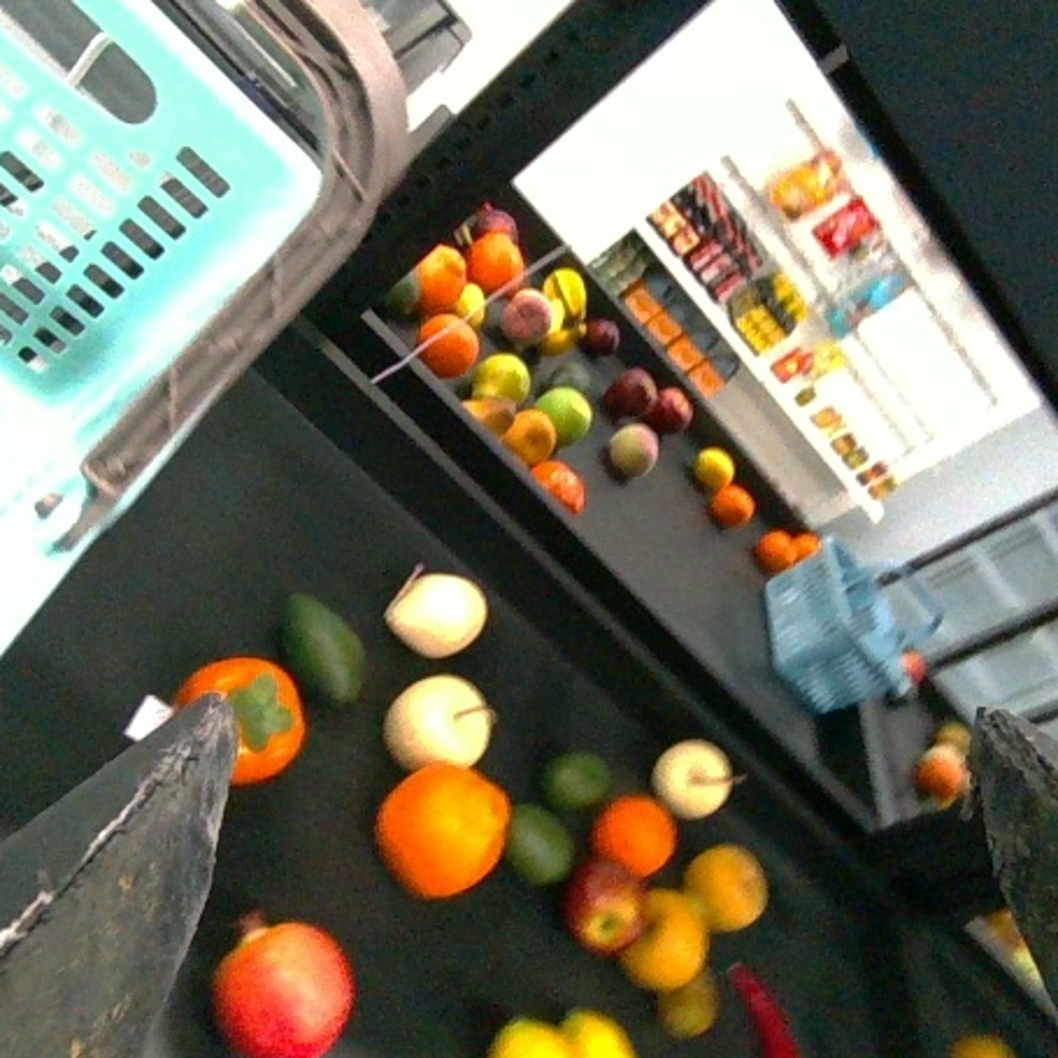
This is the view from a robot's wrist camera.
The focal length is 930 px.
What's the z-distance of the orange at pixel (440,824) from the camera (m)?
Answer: ~0.674m
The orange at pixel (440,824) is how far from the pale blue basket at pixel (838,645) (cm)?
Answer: ~105.6cm
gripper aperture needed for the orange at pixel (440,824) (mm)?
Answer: ~96mm
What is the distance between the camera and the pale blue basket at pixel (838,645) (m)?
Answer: ~1.546m
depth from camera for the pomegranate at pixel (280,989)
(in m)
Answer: ~0.520m
